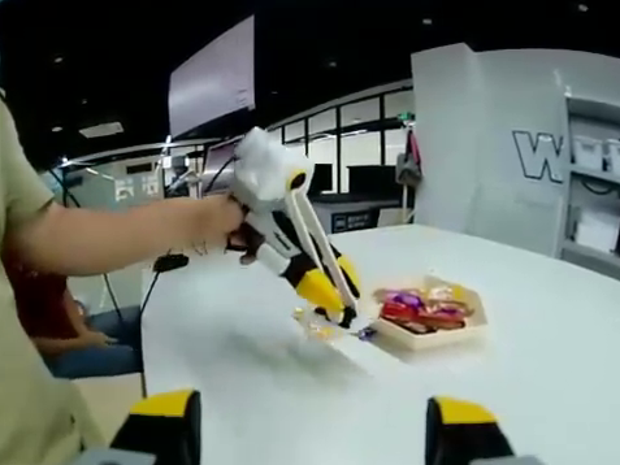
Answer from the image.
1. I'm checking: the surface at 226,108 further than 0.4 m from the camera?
Yes.
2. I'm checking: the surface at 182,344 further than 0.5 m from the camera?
No.
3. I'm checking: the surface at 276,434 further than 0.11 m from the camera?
Yes.
